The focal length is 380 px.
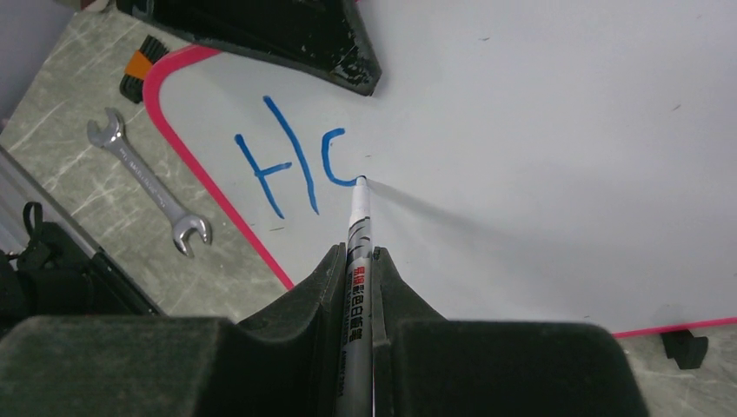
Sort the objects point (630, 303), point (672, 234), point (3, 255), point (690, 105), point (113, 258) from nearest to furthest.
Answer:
1. point (690, 105)
2. point (672, 234)
3. point (630, 303)
4. point (3, 255)
5. point (113, 258)

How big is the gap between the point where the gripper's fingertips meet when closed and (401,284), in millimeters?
51

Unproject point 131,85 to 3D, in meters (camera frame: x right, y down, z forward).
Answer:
(-0.285, -0.142, 0.436)

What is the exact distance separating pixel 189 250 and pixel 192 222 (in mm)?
31

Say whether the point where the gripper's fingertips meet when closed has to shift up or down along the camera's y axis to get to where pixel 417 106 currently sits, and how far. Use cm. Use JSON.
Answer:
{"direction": "up", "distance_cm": 6.1}

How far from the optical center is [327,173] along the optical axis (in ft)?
0.595

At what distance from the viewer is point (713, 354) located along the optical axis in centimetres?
28.1

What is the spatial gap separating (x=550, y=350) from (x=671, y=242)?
0.236 m

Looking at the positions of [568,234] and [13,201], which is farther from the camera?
[13,201]

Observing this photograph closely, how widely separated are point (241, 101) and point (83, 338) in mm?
138

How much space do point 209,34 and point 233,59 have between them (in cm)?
2.5

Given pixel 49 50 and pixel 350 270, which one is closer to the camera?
pixel 350 270

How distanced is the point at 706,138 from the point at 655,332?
17.7 cm

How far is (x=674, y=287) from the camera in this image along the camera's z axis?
0.240m

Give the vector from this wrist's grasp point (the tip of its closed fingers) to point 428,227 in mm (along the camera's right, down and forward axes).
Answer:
(34, -8, 56)

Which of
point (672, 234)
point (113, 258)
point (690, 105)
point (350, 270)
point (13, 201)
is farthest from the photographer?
point (13, 201)

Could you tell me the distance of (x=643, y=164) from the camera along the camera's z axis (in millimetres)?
176

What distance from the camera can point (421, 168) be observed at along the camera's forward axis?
180 mm

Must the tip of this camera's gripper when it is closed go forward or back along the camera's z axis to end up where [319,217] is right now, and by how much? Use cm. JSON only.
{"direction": "forward", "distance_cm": 5.1}

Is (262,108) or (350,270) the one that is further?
(262,108)

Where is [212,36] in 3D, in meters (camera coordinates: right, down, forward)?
(-0.053, -0.055, 0.122)

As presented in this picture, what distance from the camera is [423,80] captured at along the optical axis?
5.91 inches

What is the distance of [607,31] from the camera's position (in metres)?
0.137

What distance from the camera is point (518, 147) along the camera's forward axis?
17.0 cm

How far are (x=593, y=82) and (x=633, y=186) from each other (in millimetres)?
66

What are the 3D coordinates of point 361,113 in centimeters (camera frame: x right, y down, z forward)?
(-0.6, -4.0, 16.0)

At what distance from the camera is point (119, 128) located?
0.436m
